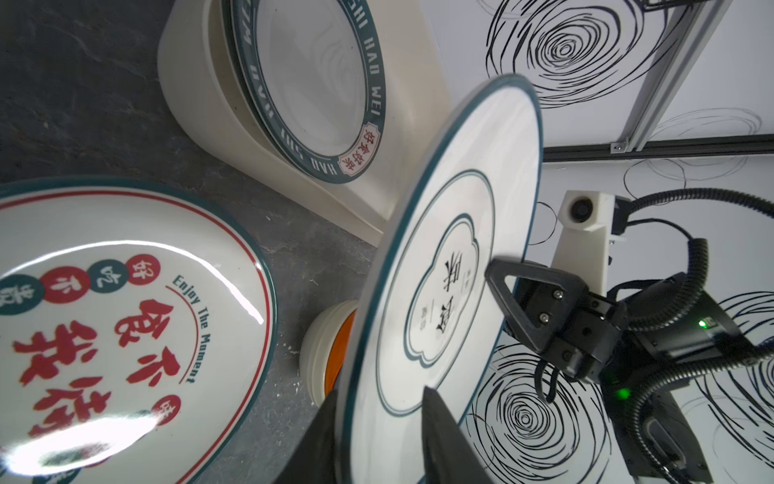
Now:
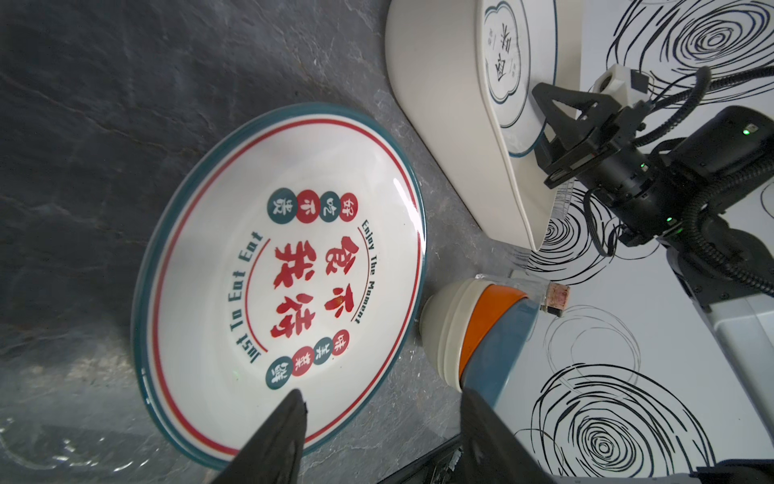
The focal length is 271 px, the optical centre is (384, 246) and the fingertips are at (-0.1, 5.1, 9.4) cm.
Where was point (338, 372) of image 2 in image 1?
[168, 441]
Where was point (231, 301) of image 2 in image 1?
out of view
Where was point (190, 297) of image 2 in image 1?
out of view
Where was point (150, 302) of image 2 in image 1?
out of view
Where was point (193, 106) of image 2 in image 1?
out of view
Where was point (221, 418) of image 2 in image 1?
out of view
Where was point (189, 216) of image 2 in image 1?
out of view
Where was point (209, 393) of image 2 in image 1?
out of view
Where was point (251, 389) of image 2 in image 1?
out of view
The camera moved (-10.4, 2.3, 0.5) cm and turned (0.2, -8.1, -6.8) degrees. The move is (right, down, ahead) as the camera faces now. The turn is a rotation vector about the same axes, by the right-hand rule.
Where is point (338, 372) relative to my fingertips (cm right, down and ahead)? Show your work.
In image 1: (168, 441)
Lens distortion: small
With the camera's turn undone = (168, 441) rotated by (-0.2, 8.1, 6.8) degrees = (206, 401)
Parallax in x = 206 − 338 = -132 px
Pixels from centre = 206 − 384 = -178 px
Depth = (focal length × move right − pixels from centre × move ahead) ÷ parallax = (271 × (-10.4) − (-178) × 0.5) ÷ (-132) = (-2818.4 − (-89)) ÷ (-132) = -2729.4 ÷ (-132) = 20.7 cm
Right of the camera ≈ -3.5 cm
Down from the camera ≈ 9.0 cm
Offset = (right, down, depth) − fingertips = (-3.5, 9.0, 20.7) − (-0.1, 5.1, 9.4) = (-3.4, 3.9, 11.3) cm
If I closed now, would that point be between the fingertips? no
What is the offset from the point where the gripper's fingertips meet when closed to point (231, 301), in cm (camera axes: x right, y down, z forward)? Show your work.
In image 1: out of view, so can't triangulate
Depth by eye ≈ 13.6 cm
Right of the camera ≈ -7.7 cm
Down from the camera ≈ 2.6 cm
Offset = (right, down, depth) − fingertips = (-7.7, 2.6, 13.6) − (-0.1, 5.1, 9.4) = (-7.6, -2.5, 4.2) cm
If I closed now, would that point be between the fingertips? no
